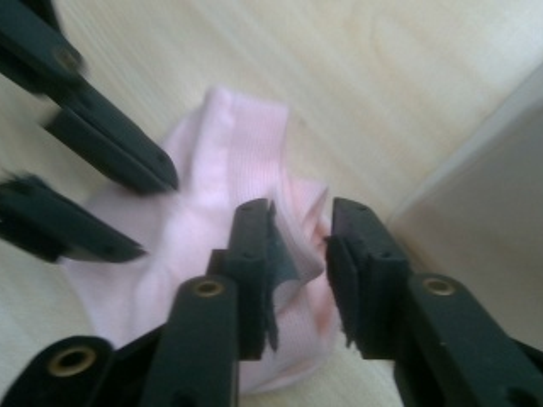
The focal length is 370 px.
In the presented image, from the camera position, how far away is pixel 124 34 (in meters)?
0.18

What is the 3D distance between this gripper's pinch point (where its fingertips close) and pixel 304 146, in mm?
65

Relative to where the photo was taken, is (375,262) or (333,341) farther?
(333,341)

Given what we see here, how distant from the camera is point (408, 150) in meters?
0.17

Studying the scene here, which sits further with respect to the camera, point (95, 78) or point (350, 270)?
point (95, 78)

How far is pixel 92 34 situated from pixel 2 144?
6.8 cm

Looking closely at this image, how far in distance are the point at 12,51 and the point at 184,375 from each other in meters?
0.10

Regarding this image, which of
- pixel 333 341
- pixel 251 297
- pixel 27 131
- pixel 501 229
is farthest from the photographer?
pixel 27 131

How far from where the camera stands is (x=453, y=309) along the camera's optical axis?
0.06 meters

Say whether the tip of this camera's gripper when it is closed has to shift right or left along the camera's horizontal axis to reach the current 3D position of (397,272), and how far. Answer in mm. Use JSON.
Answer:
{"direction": "right", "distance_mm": 17}

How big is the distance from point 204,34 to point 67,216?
12.3 cm

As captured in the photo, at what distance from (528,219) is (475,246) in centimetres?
2.2

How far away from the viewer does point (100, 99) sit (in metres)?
0.13

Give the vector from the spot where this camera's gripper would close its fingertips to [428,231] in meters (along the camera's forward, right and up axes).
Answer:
(0.008, 0.044, -0.003)

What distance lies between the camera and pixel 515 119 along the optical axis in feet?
0.25

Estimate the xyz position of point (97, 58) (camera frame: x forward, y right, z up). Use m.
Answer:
(0.176, -0.084, 0.070)

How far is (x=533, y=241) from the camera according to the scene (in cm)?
8.8

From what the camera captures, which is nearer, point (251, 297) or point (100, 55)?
point (251, 297)

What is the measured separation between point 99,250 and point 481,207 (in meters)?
0.11

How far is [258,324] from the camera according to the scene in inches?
2.68

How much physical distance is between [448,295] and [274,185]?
7.4cm

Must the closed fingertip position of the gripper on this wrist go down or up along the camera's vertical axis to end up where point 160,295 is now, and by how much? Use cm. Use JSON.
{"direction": "down", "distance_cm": 2.4}

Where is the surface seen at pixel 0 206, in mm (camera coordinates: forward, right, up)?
(94, -70, -1)

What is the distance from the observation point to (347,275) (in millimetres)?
79

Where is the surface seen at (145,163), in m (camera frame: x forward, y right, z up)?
(0.137, -0.047, 0.015)

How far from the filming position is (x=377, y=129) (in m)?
0.17

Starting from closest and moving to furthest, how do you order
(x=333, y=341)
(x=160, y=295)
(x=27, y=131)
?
(x=160, y=295)
(x=333, y=341)
(x=27, y=131)
